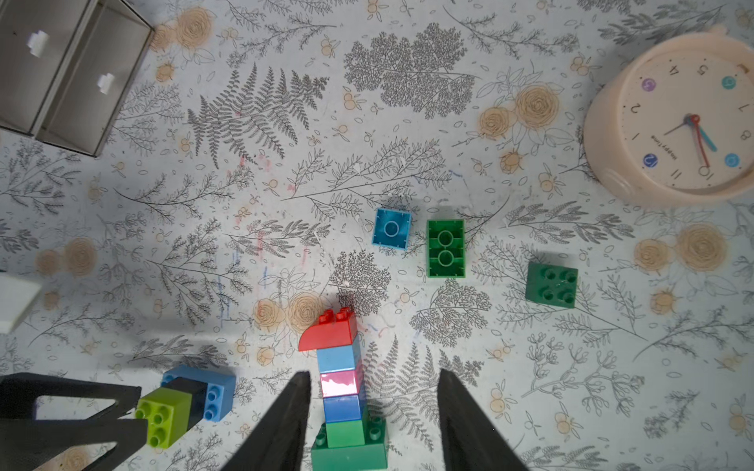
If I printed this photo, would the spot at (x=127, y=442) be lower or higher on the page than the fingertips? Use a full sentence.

In the photo, the spot at (x=127, y=442) appears lower than the fingertips.

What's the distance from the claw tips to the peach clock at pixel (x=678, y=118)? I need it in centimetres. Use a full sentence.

From the end effector fingertips to the peach clock at pixel (x=678, y=118) it is 30.4 centimetres.

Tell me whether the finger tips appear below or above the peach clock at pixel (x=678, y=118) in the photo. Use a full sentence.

The finger tips appear below the peach clock at pixel (x=678, y=118) in the photo.

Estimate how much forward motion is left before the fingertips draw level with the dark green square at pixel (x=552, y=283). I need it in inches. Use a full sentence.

In the pointing direction, the distance still to close between the jaws and the dark green square at pixel (x=552, y=283) is 4.8 inches.

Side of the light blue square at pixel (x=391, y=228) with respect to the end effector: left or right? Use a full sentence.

To reach the light blue square at pixel (x=391, y=228), the hand has to go right.

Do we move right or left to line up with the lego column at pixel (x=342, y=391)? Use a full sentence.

The lego column at pixel (x=342, y=391) lies to the gripper's left.

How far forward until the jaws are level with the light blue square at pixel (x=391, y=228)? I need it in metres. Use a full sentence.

The light blue square at pixel (x=391, y=228) lies ahead of the gripper tips, along the gripper axis, by 0.153 metres.

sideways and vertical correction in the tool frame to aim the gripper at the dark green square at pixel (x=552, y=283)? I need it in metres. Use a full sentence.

The alignment correction needed for the dark green square at pixel (x=552, y=283) in the gripper's own frame is 0.151 metres to the right and 0.046 metres down.

